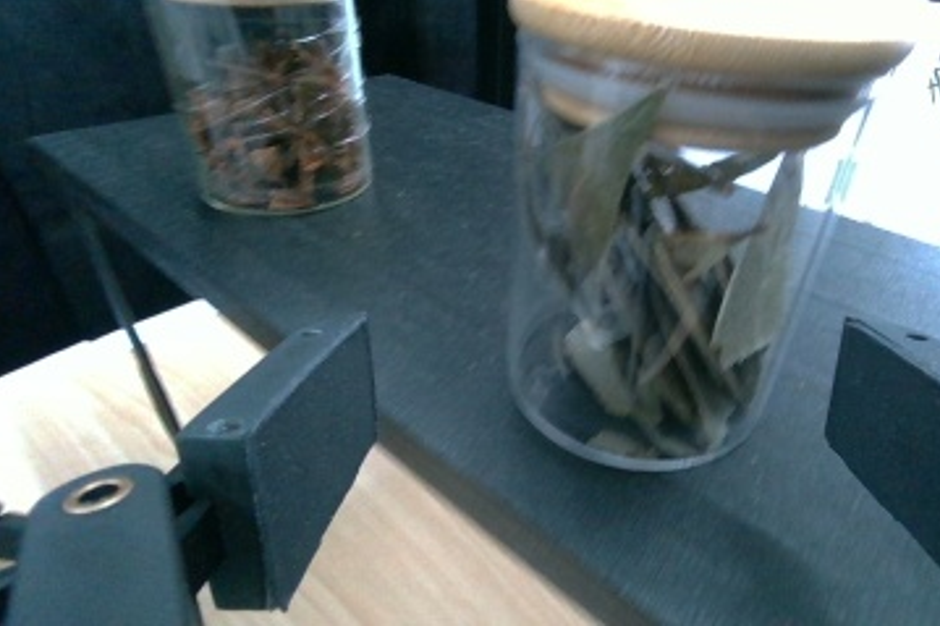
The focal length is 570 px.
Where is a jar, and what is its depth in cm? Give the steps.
Position in the image: (257, 53)
Edges: (180, 110), (362, 90)
Span in the image = sqrt((362 - 180)^2 + (110 - 90)^2) = 183 px
True span ≈ 6.1 cm
Depth = focal length * true span / span in the image = 570 * 6.1 / 183 = 19.0 cm
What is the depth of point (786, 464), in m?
0.125
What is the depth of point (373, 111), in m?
0.311
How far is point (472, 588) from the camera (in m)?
0.318
